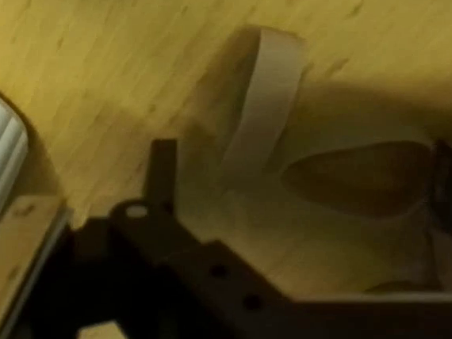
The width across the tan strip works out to 0.014 m.
